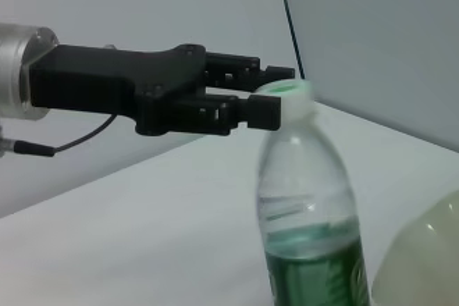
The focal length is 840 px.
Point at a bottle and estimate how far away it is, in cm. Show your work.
Position in the image: (308, 221)
Endpoints: (263, 240), (358, 225)
Size in pixels = √((358 - 263)² + (240 - 225)²) = 96 px
Physical size ≈ 5.6 cm
Depth = focal length × physical size / size in pixels = 840 × 5.6 / 96 = 49.0 cm
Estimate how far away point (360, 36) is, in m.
0.895
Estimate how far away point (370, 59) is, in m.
0.893
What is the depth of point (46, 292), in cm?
70.4
